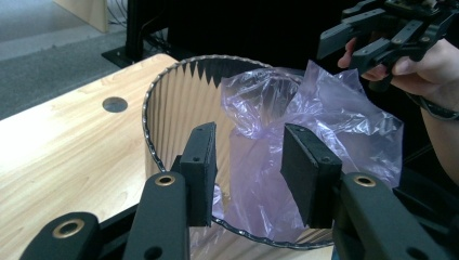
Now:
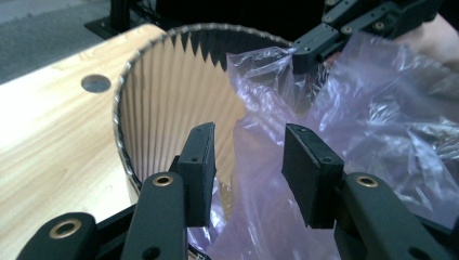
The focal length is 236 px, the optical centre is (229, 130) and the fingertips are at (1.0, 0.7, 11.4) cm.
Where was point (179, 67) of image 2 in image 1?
[187, 90]
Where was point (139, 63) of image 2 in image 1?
[158, 85]
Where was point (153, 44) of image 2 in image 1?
[169, 70]
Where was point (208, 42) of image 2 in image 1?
[211, 69]
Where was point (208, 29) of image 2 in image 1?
[211, 58]
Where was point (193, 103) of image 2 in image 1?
[197, 122]
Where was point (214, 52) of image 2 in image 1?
[216, 77]
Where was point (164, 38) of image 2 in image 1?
[177, 66]
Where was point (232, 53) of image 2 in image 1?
[225, 77]
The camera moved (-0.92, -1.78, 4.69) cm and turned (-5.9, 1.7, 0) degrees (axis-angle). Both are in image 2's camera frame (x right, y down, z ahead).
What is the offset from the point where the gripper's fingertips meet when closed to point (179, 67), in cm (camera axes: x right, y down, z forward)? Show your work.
Match in image 1: (187, 90)
Lens distortion: small
Without the rotation = (187, 90) rotated by (5.9, -1.7, 0) degrees = (179, 64)
Disparity in y = 64 − 67 = -3 px, too small to triangulate
Estimated depth ≈ 19.3 cm
Right of the camera = (x − centre x) × depth ÷ focal length = (179 − 229) × 19.3 ÷ 236 = -4.1 cm
Down from the camera = (y − centre y) × depth ÷ focal length = (67 − 130) × 19.3 ÷ 236 = -5.2 cm
Offset = (right, down, depth) − fingertips = (-4.1, -5.2, 19.3) − (1.0, 0.7, 11.4) = (-5.1, -5.9, 7.9) cm
Between the fingers? no
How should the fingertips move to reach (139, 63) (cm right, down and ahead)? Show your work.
Match in image 1: (158, 85)
Lens distortion: small, but there's too little parallax to triangulate reliably
Estimated depth ≈ 14.6 cm
Right of the camera = (x − centre x) × depth ÷ focal length = (139 − 229) × 14.6 ÷ 236 = -5.6 cm
Down from the camera = (y − centre y) × depth ÷ focal length = (63 − 130) × 14.6 ÷ 236 = -4.1 cm
Offset = (right, down, depth) − fingertips = (-5.6, -4.1, 14.6) − (1.0, 0.7, 11.4) = (-6.6, -4.8, 3.2) cm
Between the fingers? no
